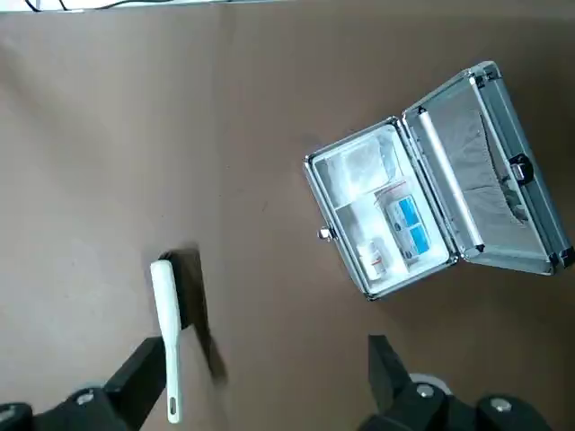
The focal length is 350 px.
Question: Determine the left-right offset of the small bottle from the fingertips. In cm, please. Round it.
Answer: right 14

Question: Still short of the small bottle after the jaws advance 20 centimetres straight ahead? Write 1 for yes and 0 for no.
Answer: 1

